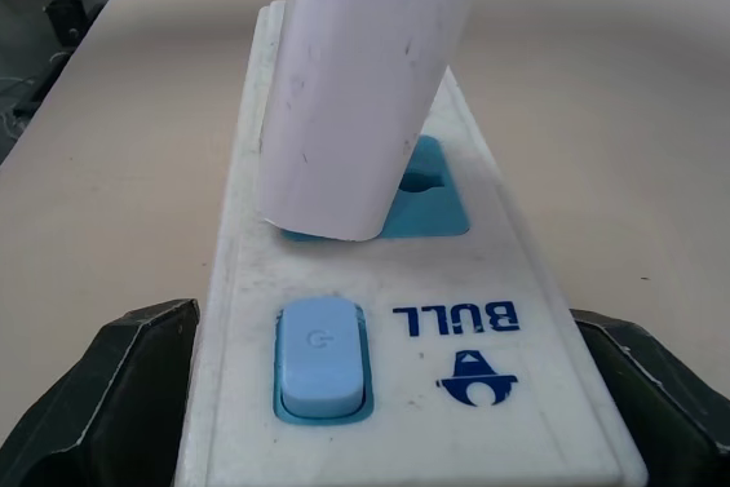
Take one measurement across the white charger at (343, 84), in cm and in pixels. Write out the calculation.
Actual size ≈ 2.2 cm
Opposite edges: (276, 71), (432, 102)
Apparent size = √((432 − 276)² + (102 − 71)²) = 159 px
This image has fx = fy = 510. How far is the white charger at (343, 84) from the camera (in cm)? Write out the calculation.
Depth = focal length × actual size / apparent size = 510 × 2.2 / 159 = 7.1 cm
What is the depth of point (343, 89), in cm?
6.8
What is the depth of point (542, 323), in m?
0.073
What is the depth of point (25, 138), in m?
0.194
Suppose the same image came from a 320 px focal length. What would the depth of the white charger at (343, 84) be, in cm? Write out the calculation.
Depth = focal length × actual size / apparent size = 320 × 2.2 / 159 = 4.4 cm
